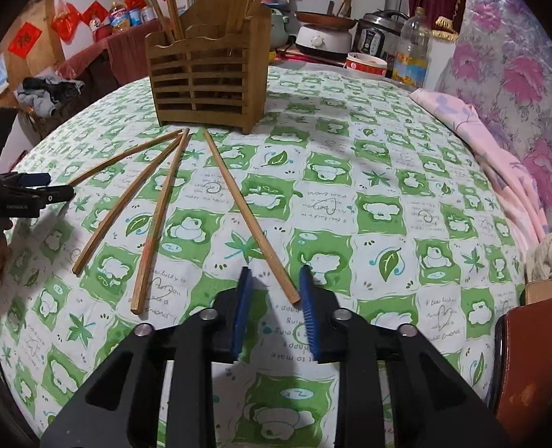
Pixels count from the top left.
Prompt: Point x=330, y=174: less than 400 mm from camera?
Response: yes

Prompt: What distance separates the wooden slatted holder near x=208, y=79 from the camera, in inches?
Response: about 7.8 in

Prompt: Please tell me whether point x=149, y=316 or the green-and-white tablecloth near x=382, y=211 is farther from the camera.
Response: the green-and-white tablecloth near x=382, y=211

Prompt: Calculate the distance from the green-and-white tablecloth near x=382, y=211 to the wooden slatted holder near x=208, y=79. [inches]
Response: about 8.9 in

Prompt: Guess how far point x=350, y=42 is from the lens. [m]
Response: about 0.597 m

